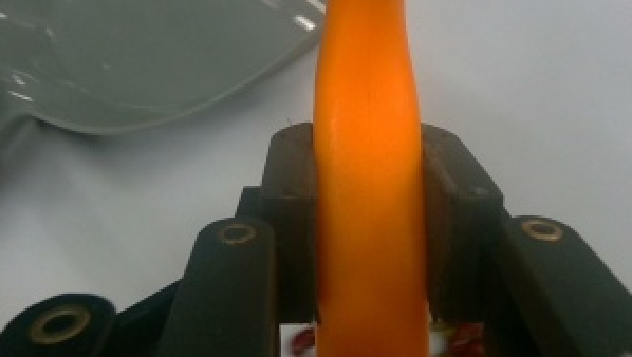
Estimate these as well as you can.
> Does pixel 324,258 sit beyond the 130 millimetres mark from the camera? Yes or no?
No.
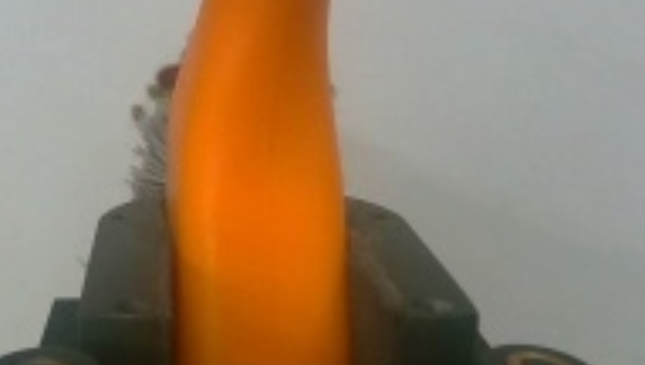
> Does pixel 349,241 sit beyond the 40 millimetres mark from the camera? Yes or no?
Yes.
